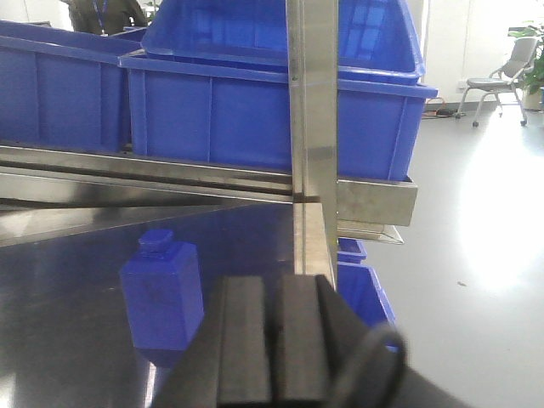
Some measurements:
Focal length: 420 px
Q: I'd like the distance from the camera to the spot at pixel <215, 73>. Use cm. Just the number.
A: 61.0
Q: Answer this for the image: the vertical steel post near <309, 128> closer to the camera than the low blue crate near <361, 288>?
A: Yes
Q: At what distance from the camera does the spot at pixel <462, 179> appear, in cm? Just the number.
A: 289.9
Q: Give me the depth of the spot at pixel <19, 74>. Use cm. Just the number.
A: 67.0
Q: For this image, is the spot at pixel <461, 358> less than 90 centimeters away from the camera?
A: No
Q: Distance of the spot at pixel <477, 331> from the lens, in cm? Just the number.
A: 148.6
